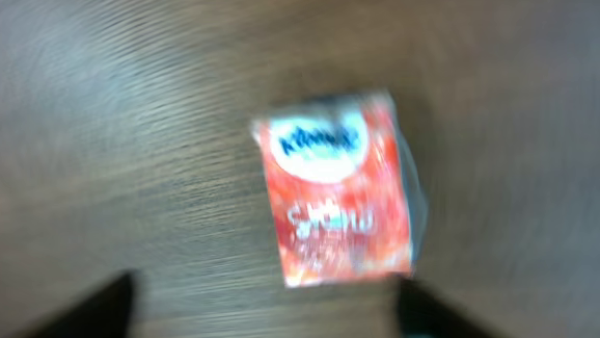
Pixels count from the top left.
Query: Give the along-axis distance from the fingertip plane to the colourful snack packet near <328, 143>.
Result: 41 millimeters.
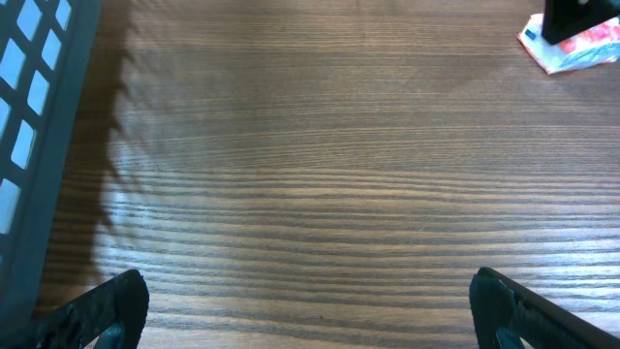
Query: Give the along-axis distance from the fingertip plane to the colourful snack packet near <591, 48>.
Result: 222 millimeters.
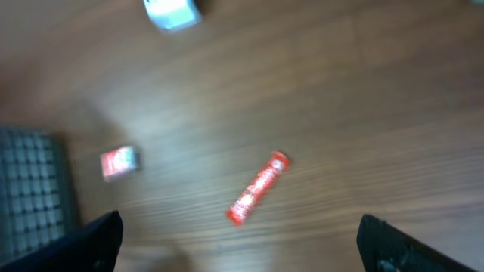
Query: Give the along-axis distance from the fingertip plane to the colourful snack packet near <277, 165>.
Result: 310 millimeters.
